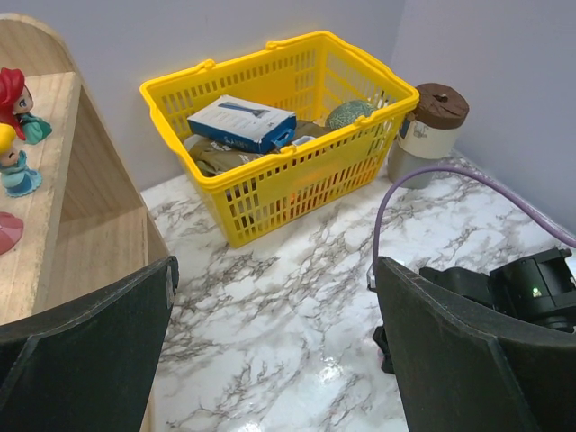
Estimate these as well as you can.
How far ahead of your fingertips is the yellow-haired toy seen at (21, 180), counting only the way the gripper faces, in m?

0.099 m.

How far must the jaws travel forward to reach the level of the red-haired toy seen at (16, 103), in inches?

6.1 in.

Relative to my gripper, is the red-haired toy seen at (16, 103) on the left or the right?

Left.

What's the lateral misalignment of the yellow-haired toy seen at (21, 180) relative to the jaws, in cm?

Left by 18.4 cm.

